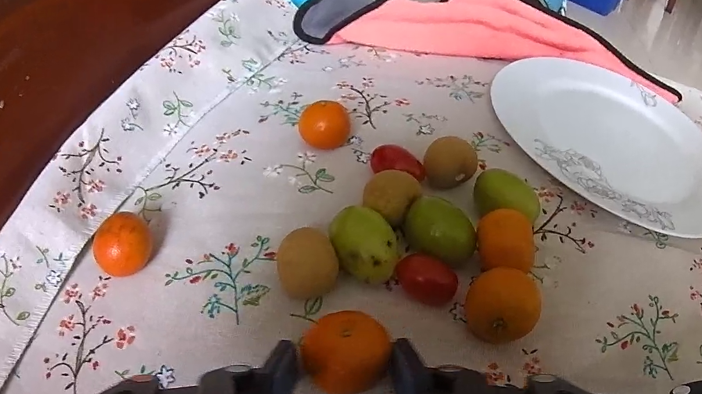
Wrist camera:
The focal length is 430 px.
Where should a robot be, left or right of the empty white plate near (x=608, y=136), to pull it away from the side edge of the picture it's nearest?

Left

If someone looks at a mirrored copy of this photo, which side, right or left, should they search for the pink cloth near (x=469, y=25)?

Left

